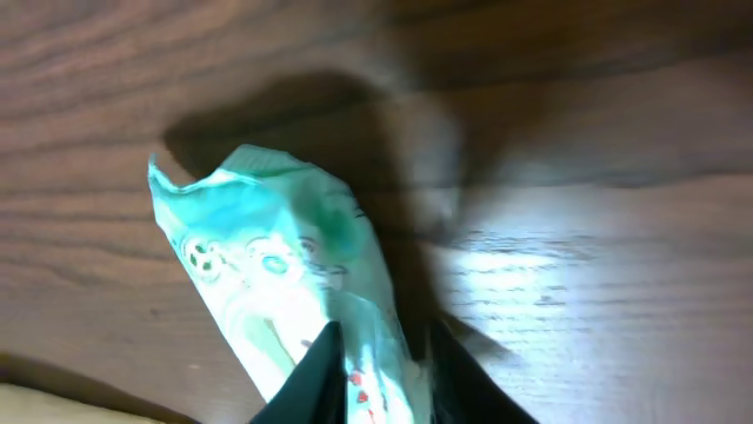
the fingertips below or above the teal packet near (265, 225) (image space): Below
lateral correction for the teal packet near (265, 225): Left
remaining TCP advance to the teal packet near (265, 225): 0.008 meters
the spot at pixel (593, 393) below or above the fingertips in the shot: Below
